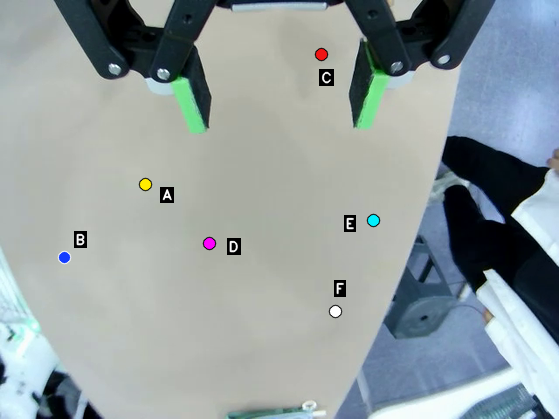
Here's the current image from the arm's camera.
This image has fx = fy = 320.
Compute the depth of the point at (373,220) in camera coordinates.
Estimated at 372 mm.
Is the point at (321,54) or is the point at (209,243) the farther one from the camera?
The point at (209,243) is the more distant one.
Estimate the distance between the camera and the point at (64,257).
Close to 353 mm.
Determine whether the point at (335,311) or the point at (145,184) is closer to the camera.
The point at (145,184) is nearer.
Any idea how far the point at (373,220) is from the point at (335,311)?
It comes to 161 mm.
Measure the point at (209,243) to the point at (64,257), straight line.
Estimated: 208 mm.
